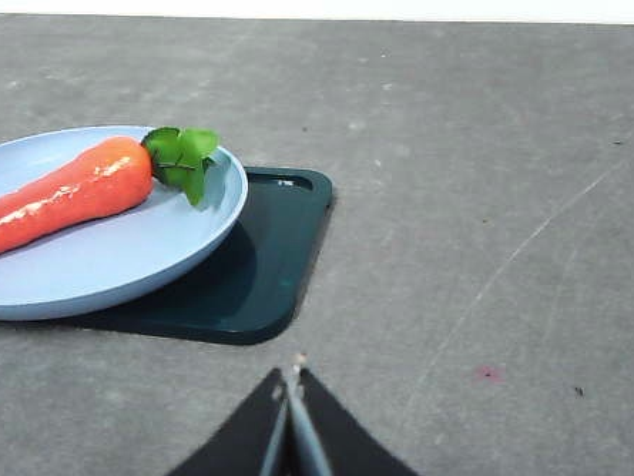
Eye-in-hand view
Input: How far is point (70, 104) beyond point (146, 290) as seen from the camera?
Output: about 9.8 inches
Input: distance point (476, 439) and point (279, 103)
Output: about 14.3 inches
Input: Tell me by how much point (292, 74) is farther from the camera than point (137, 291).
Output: about 11.8 inches
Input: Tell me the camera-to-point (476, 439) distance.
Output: about 10.2 inches
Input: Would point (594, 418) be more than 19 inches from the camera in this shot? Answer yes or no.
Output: no
